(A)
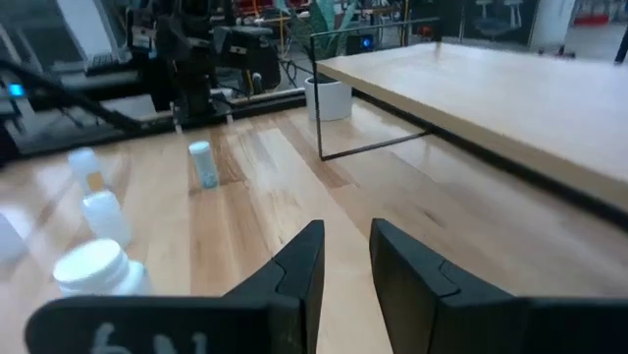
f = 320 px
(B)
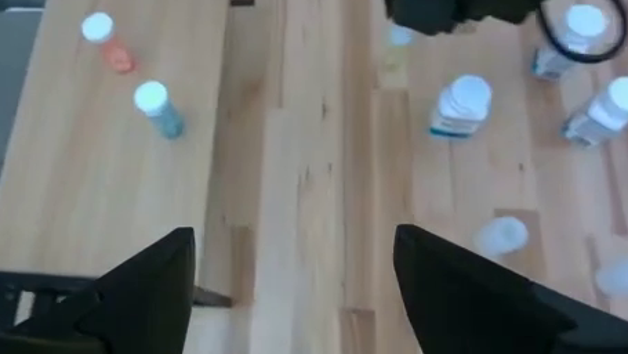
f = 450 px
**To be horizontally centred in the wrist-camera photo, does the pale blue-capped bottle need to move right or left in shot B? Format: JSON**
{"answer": "right"}

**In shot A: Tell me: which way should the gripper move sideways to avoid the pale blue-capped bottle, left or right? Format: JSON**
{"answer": "right"}

